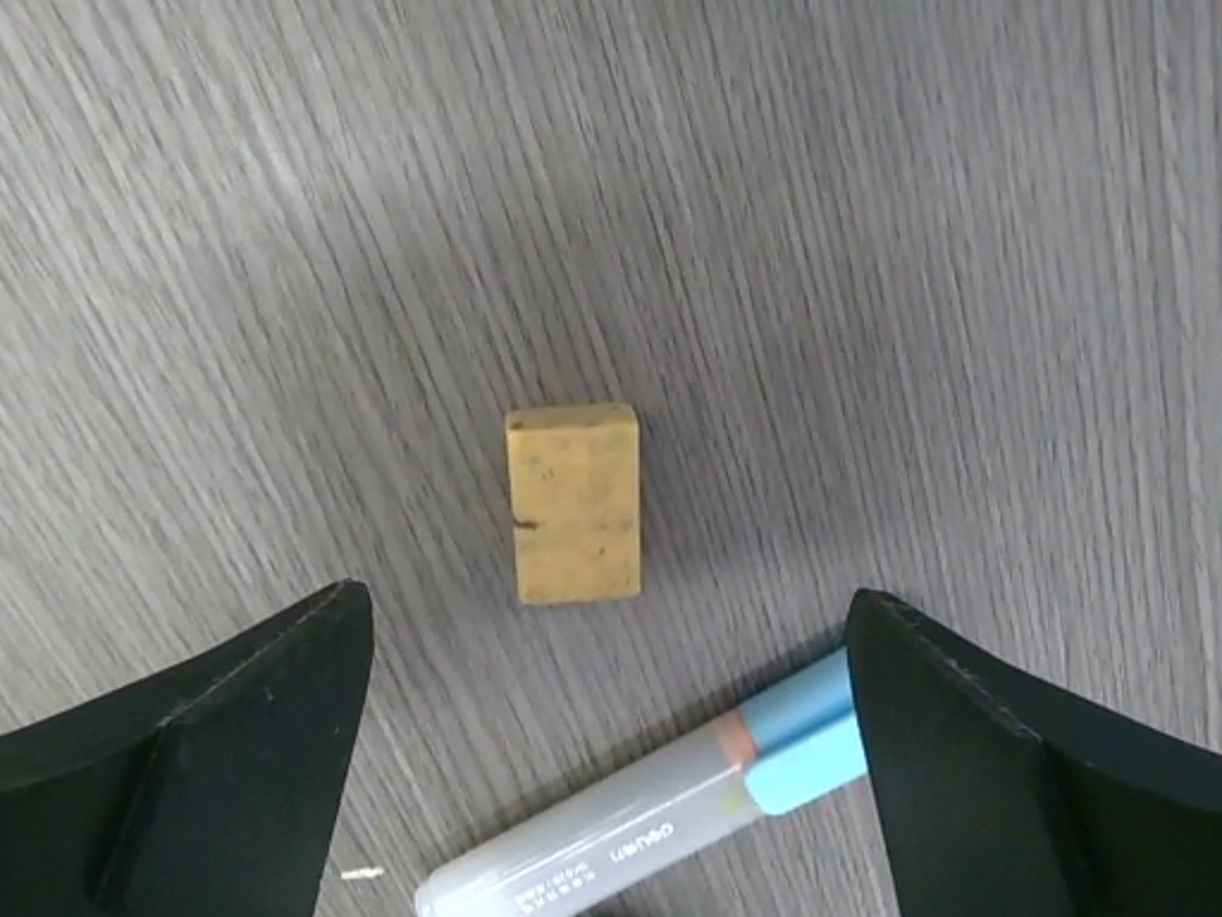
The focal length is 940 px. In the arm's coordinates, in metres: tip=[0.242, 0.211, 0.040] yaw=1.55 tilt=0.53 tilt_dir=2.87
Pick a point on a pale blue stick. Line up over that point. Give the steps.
Pale blue stick: at (643, 832)
Spot straight below the gripper: (594, 571)
Error right in the picture ≈ 0.010 m
Error up in the picture ≈ -0.058 m
Picture right, in the arm's axes = (cos(yaw), sin(yaw)) = (cos(1.55), sin(1.55)) = (0.021, 1.000)
Picture up, in the arm's axes = (-sin(yaw), cos(yaw)) = (-1.000, 0.021)
Move = error right · picture right + error up · picture up = 0.010 · (0.021, 1.000) + (-0.058) · (-1.000, 0.021) = (0.058, 0.009) m
New position = tip + move = (0.242, 0.211) + (0.058, 0.009) = (0.300, 0.220) m
Distance to move = √(0.058² + 0.009²) = 0.059 m
Lined up to begin with (within 0.02 m)? 0.059 ≥ 0.02, so no
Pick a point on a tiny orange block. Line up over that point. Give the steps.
Tiny orange block: at (574, 502)
Spot straight below the gripper: (594, 571)
Error right in the picture ≈ -0.003 m
Error up in the picture ≈ 0.013 m
Picture right, in the arm's axes = (cos(yaw), sin(yaw)) = (cos(1.55), sin(1.55)) = (0.021, 1.000)
Picture up, in the arm's axes = (-sin(yaw), cos(yaw)) = (-1.000, 0.021)
Move = error right · picture right + error up · picture up = -0.003 · (0.021, 1.000) + 0.013 · (-1.000, 0.021) = (-0.013, -0.003) m
New position = tip + move = (0.242, 0.211) + (-0.013, -0.003) = (0.229, 0.208) m
Distance to move = √((-0.013)² + (-0.003)²) = 0.013 m
Lined up to begin with (within 0.02 m)? 0.013 < 0.02, so yes
